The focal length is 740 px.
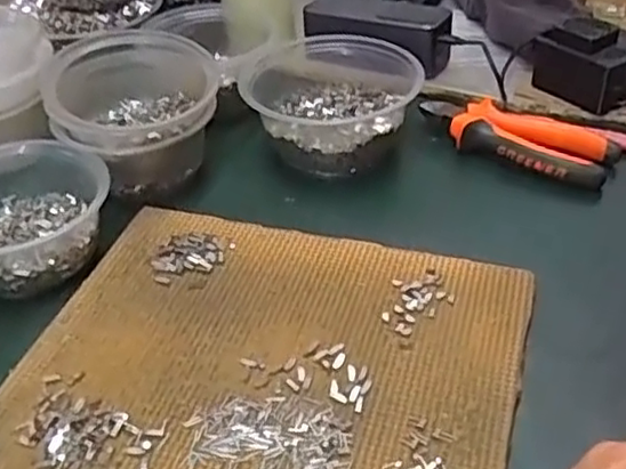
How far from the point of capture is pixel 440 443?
362 mm

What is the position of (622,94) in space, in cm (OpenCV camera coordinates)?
(24.8, -11.3, 58.3)

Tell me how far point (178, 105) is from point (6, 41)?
0.437ft

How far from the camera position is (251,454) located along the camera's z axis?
1.196 feet

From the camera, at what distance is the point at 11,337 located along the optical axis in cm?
44.7

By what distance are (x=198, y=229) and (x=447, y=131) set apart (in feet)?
0.701

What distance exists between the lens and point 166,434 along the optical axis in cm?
37.6

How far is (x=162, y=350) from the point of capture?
16.63 inches

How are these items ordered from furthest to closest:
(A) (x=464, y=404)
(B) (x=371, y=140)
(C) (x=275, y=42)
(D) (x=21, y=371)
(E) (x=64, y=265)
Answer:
(C) (x=275, y=42) → (B) (x=371, y=140) → (E) (x=64, y=265) → (D) (x=21, y=371) → (A) (x=464, y=404)

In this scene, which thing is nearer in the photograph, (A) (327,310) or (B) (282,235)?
(A) (327,310)

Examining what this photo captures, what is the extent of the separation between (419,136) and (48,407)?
1.106 ft

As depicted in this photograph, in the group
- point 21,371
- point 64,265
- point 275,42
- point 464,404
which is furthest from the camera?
point 275,42

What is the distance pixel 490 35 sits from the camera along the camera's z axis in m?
0.694

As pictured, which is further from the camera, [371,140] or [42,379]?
[371,140]

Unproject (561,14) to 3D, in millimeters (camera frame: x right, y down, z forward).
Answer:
(221, -196, 647)

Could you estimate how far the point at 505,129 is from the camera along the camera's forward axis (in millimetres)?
559

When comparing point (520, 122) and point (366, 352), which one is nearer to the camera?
point (366, 352)

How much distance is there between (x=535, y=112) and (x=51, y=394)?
1.388 ft

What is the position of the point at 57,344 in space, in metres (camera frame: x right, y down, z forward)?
(-0.145, 0.062, 0.430)

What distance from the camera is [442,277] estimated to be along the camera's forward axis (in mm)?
447

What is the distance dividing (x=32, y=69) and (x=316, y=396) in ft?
1.158

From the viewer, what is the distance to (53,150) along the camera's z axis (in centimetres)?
50.1

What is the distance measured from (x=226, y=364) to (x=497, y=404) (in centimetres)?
14.6
